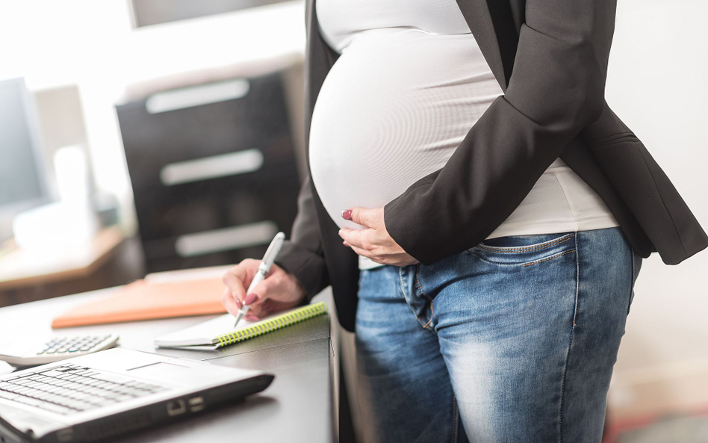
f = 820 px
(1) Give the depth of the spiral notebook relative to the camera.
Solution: Approximately 972 mm
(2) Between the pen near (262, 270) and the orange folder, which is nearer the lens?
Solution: The pen
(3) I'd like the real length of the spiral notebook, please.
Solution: Approximately 211 mm
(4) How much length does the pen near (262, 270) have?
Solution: Approximately 138 mm
